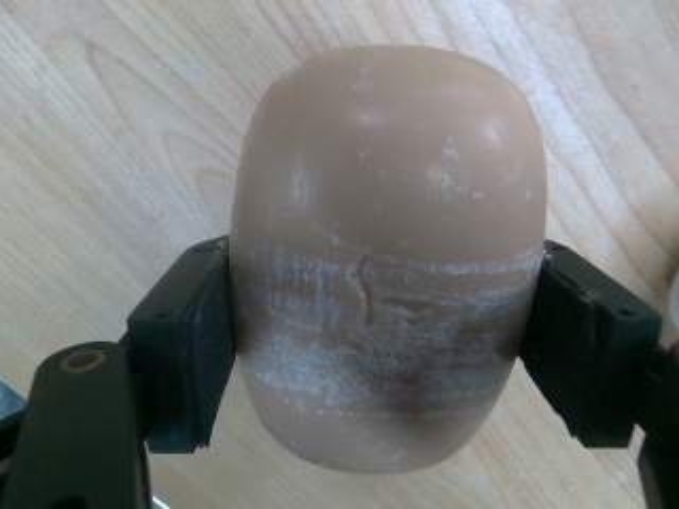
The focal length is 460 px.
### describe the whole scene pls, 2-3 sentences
Two black gripper jaws are pressed against the sides of a smooth tan block with rounded ends. The block has whitish scuffs and a small crack across its lower half. Behind it is a pale surface with visible wood grain.

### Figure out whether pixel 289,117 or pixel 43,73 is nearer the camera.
pixel 289,117

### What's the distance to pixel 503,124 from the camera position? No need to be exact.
about 7 cm

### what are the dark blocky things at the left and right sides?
They're the jaws of the gripper.

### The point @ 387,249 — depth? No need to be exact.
about 7 cm

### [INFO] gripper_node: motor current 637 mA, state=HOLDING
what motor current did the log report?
637 mA

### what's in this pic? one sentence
A smooth, tan, rounded block with whitish scuffs is held between two black gripper jaws above a light wood-grain surface.

